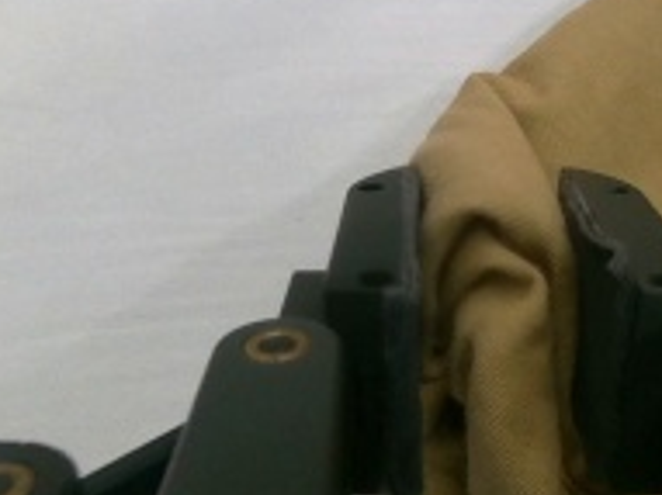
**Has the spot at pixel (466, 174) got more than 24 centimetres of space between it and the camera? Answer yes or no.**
No

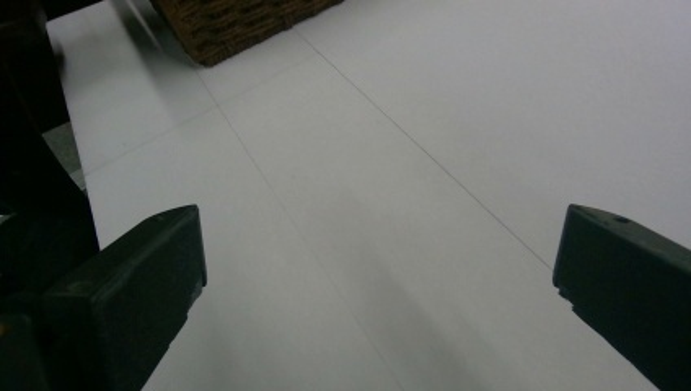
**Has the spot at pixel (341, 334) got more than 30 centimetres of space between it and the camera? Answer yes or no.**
No

